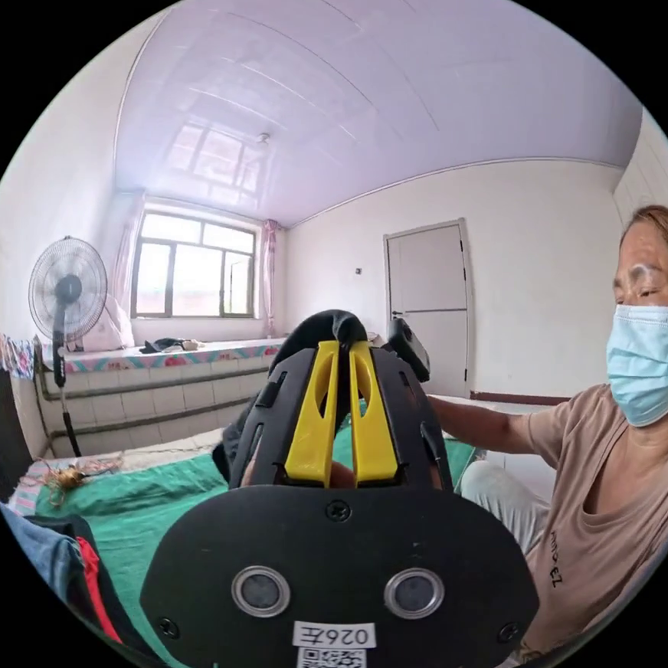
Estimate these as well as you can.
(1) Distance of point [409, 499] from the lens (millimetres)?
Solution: 45 mm.
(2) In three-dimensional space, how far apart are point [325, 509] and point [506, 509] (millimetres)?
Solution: 629 mm.
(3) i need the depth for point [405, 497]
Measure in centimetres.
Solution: 5 cm.
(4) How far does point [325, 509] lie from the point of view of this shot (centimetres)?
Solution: 4 cm.
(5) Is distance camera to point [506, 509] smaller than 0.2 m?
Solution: No.
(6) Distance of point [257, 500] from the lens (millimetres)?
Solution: 45 mm.
